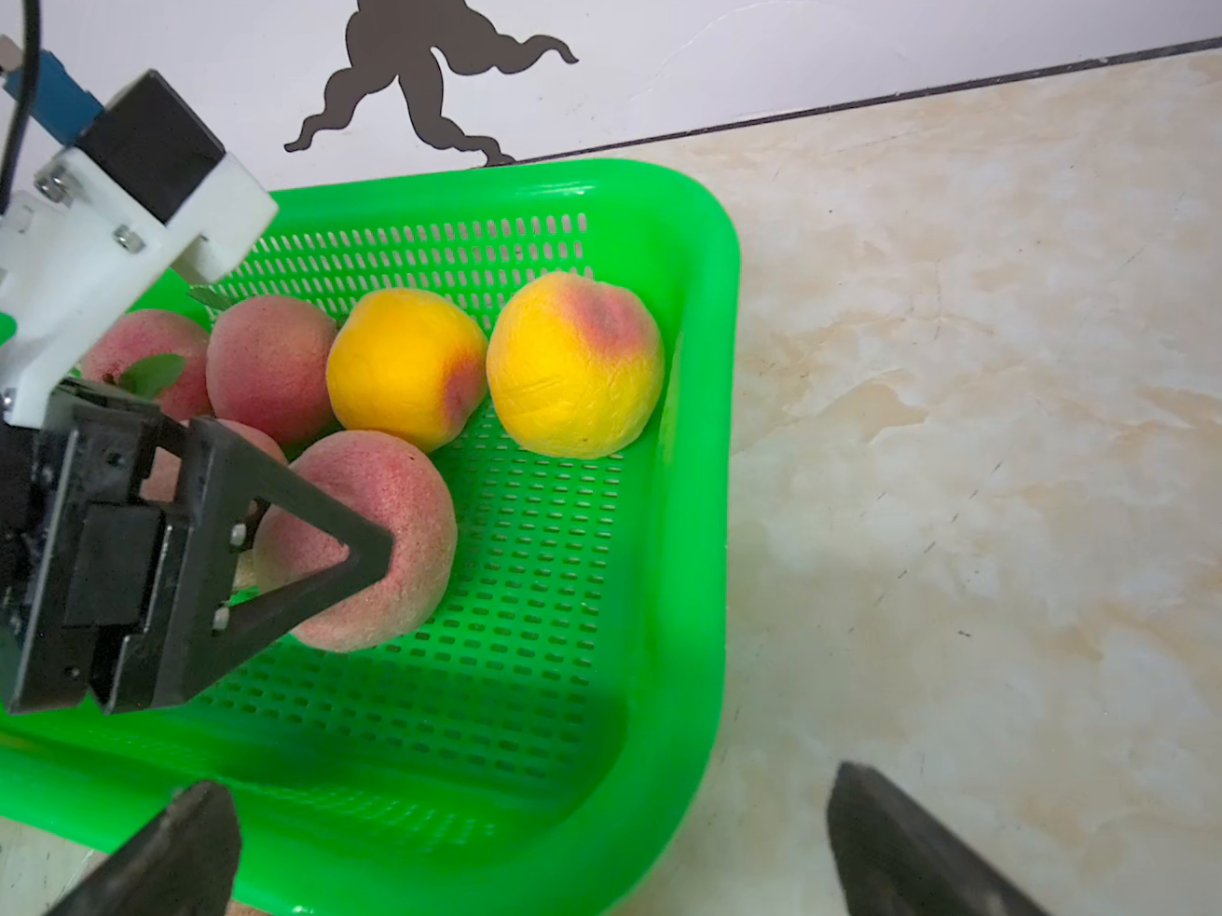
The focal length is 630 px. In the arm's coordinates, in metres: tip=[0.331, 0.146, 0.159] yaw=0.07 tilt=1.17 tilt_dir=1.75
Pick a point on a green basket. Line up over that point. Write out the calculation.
Green basket: at (461, 773)
Going straight down, the gripper lands at: (598, 874)
Gap right in the picture: about -0.063 m
Gap up in the picture: about 0.044 m
Picture right, in the arm's axes = (cos(yaw), sin(yaw)) = (cos(0.07), sin(0.07)) = (0.998, 0.070)
Picture up, in the arm's axes = (-sin(yaw), cos(yaw)) = (-0.070, 0.998)
Move = gap right * picture right + gap up * picture up = -0.063 * (0.998, 0.070) + 0.044 * (-0.070, 0.998) = (-0.066, 0.040) m
New position = tip + move = (0.331, 0.146) + (-0.066, 0.040) = (0.265, 0.186) m
Distance to move = sqrt((-0.066)^2 + 0.040^2) = 0.077 m
Lined up before moving (within 0.02 m)? 0.077 >= 0.02, so no
